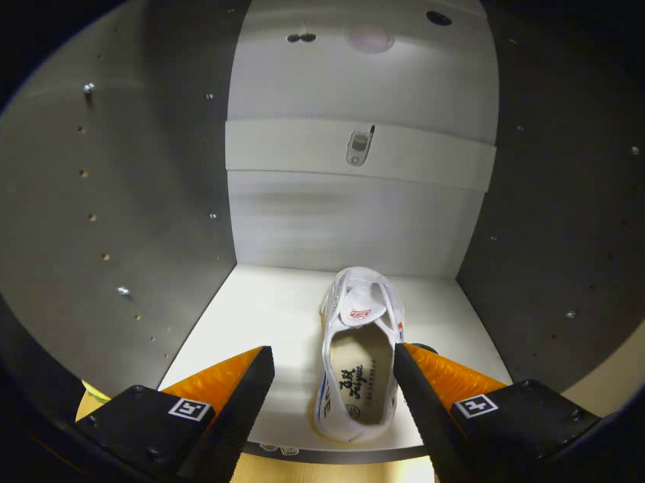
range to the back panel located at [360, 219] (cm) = 32.3
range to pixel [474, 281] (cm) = 29.6
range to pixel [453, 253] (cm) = 33.4
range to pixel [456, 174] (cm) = 28.0
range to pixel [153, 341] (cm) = 16.3
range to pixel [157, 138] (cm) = 15.8
